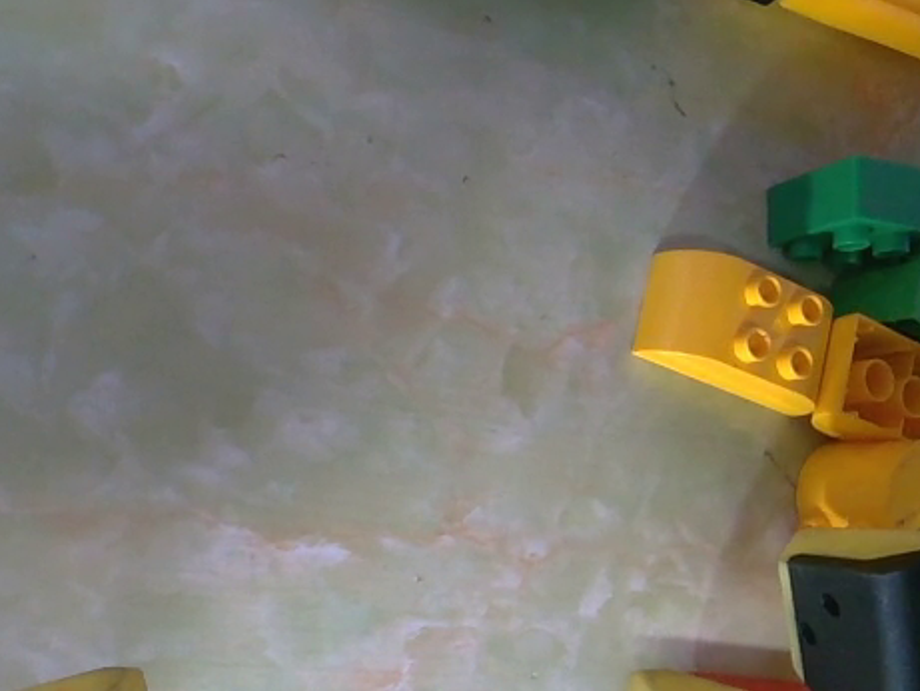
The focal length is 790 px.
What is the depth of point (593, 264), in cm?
22.7
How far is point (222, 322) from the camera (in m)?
0.191
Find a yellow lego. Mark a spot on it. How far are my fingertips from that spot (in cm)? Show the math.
Where the fingertips would meet: at (384, 660), depth: about 9.5 cm
Yellow lego: at (727, 324), depth: about 21.9 cm
Ahead = object depth - fingertip depth = 21.9 - 9.5 = 12.4 cm
Right of the fingertips: about 9.8 cm
Down from the fingertips: about -5.5 cm
Total distance = sqrt(ahead^2 + right^2 + down^2) = sqrt(12.4^2 + 9.8^2 + (-5.5)^2) = 16.7 cm
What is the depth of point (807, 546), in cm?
20.3
